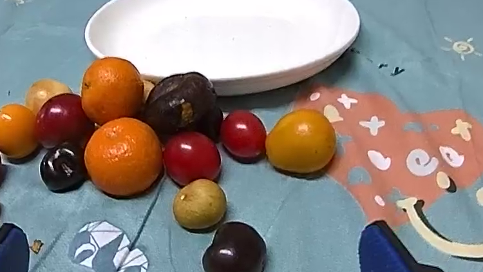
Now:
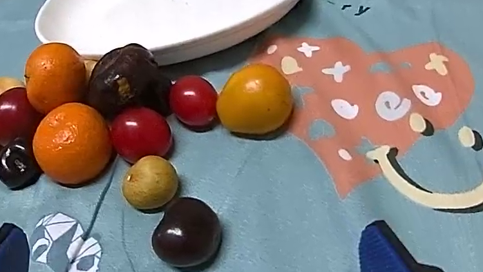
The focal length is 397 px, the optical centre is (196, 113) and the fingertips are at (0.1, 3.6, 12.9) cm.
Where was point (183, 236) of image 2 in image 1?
[235, 257]
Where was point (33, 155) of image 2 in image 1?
[83, 161]
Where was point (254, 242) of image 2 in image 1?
[294, 269]
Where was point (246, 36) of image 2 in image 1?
[292, 81]
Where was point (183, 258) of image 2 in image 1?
out of view
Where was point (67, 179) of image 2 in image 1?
[116, 190]
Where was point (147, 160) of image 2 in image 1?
[201, 183]
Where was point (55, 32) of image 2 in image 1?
[104, 45]
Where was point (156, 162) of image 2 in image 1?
[210, 185]
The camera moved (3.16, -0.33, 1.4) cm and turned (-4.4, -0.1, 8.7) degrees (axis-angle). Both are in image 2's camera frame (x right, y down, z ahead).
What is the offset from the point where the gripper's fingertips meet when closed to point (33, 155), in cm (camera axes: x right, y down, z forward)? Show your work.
Match in image 1: (83, 161)
Lens distortion: too large to triangulate
Depth by eye ≈ 22.0 cm
Right of the camera ≈ -9.7 cm
Down from the camera ≈ 2.5 cm
Offset = (right, down, depth) - fingertips = (-9.7, 2.5, 22.0) - (0.1, 3.6, 12.9) = (-9.8, -1.1, 9.1) cm
Would the fingertips close on that exact spot? no
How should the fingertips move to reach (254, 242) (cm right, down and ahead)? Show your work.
Match in image 1: (294, 269)
Lens distortion: too large to triangulate
Depth by eye ≈ 16.4 cm
Right of the camera ≈ 2.5 cm
Down from the camera ≈ 5.6 cm
Offset = (right, down, depth) - fingertips = (2.5, 5.6, 16.4) - (0.1, 3.6, 12.9) = (2.4, 2.0, 3.5) cm
Would the fingertips close on that exact spot? no
